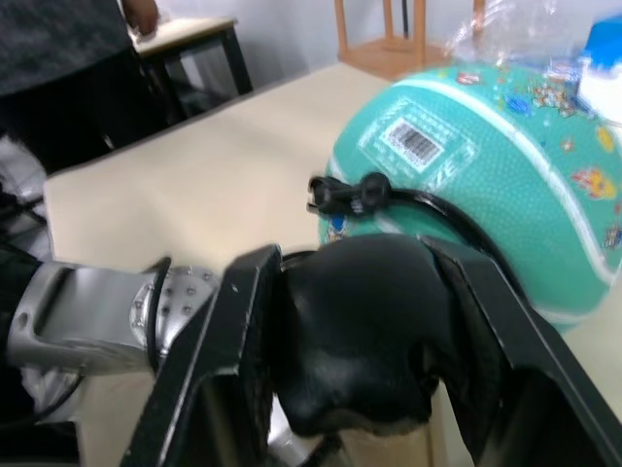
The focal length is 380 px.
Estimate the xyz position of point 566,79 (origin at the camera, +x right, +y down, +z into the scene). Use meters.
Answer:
(0.323, -0.192, 0.479)

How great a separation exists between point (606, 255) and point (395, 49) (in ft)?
2.282

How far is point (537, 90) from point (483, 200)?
68 mm

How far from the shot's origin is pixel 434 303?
71 mm

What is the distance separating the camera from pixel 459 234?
0.162 m

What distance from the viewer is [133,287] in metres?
0.224

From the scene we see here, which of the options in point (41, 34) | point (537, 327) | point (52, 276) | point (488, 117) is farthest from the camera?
point (41, 34)

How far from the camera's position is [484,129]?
0.556ft

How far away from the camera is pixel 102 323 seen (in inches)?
8.35

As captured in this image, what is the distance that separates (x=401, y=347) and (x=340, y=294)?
15mm

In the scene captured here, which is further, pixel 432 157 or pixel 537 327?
pixel 432 157

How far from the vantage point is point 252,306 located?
6.9cm

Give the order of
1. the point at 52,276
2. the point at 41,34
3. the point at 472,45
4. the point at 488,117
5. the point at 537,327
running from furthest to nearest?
the point at 41,34
the point at 472,45
the point at 52,276
the point at 488,117
the point at 537,327

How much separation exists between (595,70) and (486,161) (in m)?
0.375

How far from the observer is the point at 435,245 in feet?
0.286

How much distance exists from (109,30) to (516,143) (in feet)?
3.083

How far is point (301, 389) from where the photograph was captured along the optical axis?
0.217 feet

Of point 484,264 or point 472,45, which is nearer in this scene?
point 484,264

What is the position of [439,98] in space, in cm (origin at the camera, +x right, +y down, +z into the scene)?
(6.3, -6.5, 18.8)

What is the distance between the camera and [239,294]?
0.235 feet

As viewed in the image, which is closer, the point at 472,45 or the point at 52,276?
the point at 52,276

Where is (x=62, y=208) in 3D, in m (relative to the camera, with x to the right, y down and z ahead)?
(-0.371, -0.032, 0.558)
